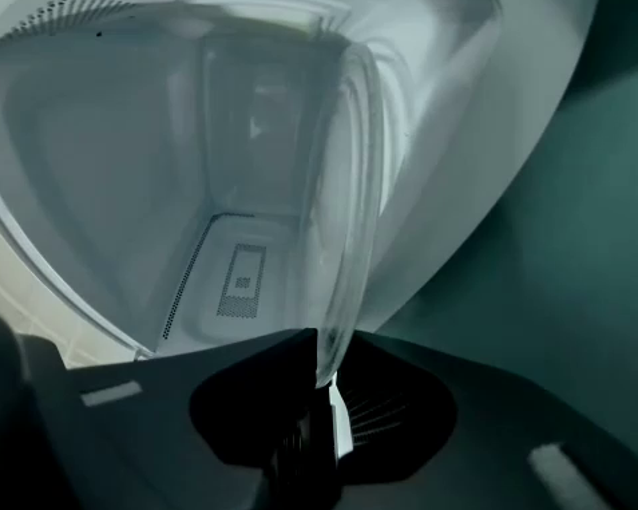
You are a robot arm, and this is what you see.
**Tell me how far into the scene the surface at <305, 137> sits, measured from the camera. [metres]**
It's roughly 0.265 metres from the lens.

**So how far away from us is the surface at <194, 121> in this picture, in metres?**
It's 0.223 metres away.

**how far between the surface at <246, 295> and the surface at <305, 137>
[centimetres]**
24.6 centimetres or so.

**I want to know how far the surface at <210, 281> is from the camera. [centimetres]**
27.9 centimetres.

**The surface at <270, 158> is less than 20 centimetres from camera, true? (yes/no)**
No

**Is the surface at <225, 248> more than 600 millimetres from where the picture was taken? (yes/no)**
No

